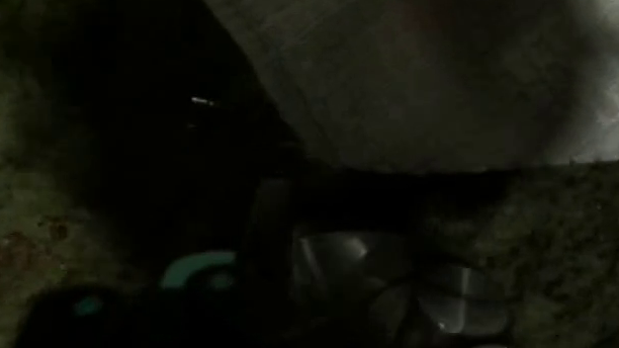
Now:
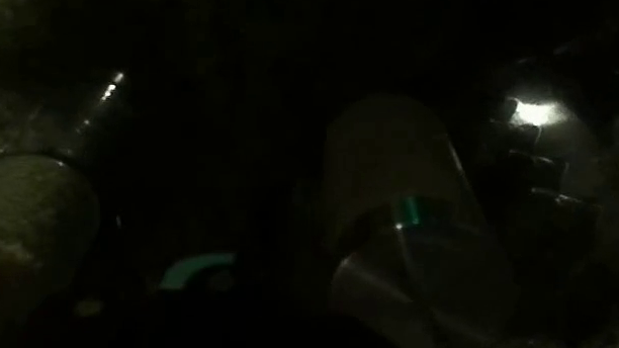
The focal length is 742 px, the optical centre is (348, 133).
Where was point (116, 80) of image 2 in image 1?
out of view
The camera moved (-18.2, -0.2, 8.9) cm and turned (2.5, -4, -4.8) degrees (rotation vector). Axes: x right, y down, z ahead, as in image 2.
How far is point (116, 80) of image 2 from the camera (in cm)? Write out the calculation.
Match in image 1: out of view, so can't triangulate
Estimated depth ≈ 24.0 cm
